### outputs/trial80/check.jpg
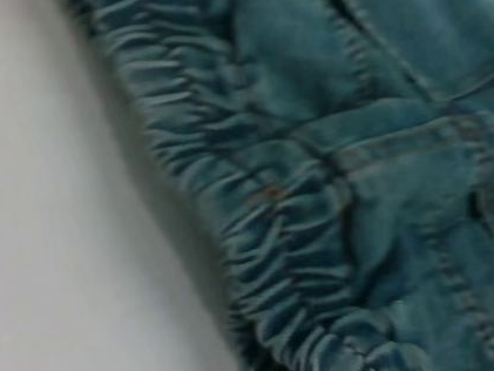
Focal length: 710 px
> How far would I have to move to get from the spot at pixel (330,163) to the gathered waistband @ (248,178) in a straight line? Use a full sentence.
A straight line from the spot at pixel (330,163) to the gathered waistband @ (248,178) would be 2.9 centimetres long.
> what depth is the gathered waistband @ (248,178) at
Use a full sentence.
Relative to the camera, the gathered waistband @ (248,178) sits at a depth of 21.9 centimetres.
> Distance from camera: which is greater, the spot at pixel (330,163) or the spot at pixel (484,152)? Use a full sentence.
Between the spot at pixel (330,163) and the spot at pixel (484,152), the object deeper in the scene is the spot at pixel (484,152).
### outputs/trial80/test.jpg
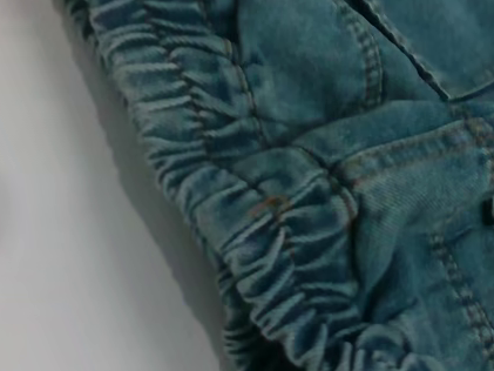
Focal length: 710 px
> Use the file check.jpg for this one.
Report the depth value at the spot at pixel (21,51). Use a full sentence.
The distance between the lens and the spot at pixel (21,51) is 23.0 centimetres.
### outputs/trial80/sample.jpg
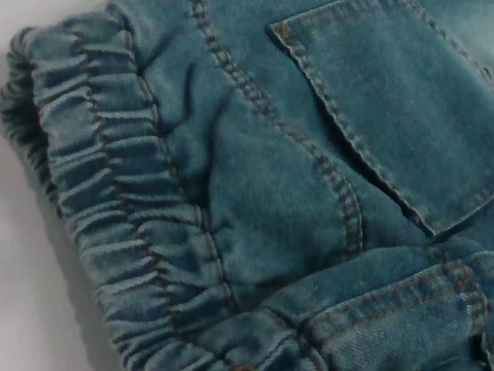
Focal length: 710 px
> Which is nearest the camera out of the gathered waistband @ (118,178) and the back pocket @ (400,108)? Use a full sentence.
Between the gathered waistband @ (118,178) and the back pocket @ (400,108), the one more in the foreground is the gathered waistband.
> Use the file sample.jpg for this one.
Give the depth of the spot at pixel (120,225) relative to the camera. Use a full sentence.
Relative to the camera, the spot at pixel (120,225) sits at a depth of 22.5 centimetres.
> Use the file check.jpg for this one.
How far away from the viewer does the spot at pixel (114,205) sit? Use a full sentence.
The camera sees the spot at pixel (114,205) at a depth of 22.4 centimetres.
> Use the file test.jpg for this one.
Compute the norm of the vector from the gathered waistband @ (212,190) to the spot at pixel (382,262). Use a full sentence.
The gathered waistband @ (212,190) and the spot at pixel (382,262) sit about 6.2 centimetres from each other.
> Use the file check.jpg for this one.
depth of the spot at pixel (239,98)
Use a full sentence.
The distance between the lens and the spot at pixel (239,98) is 23.7 centimetres.
